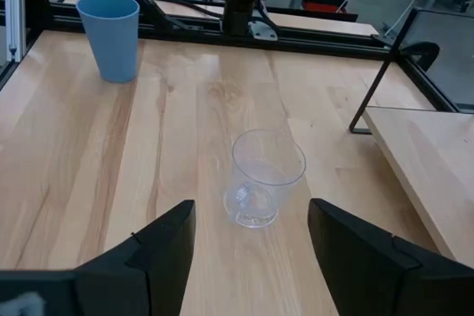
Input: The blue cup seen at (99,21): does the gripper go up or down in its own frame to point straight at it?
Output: up
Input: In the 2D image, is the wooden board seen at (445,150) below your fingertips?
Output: no
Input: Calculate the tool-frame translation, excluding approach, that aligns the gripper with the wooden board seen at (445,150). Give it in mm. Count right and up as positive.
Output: [282, -63]
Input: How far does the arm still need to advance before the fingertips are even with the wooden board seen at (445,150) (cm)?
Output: 26.2
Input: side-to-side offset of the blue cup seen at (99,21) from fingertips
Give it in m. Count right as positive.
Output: -0.170
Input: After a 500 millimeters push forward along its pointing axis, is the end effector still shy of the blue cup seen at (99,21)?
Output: no
